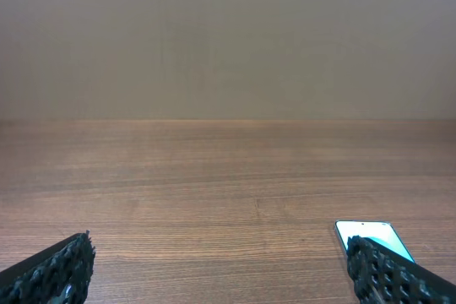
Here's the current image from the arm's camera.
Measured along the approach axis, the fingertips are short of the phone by 18.4 cm.
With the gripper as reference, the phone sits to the right.
